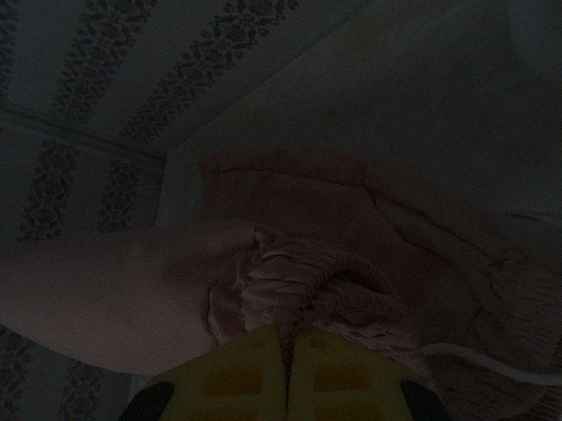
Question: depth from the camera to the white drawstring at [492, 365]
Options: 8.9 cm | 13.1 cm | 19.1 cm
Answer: 19.1 cm

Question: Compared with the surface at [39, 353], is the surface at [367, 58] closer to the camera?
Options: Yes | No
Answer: Yes

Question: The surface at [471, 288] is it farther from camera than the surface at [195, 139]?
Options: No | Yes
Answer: No

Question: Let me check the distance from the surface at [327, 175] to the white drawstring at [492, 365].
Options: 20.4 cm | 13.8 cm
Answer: 20.4 cm

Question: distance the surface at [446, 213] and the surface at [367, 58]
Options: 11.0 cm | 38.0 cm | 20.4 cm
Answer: 20.4 cm

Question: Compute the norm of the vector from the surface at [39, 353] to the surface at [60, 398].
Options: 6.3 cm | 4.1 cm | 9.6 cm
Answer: 9.6 cm

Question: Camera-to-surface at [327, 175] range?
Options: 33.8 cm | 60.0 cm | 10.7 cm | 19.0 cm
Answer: 33.8 cm

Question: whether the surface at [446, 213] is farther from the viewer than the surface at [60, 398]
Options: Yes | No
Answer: No

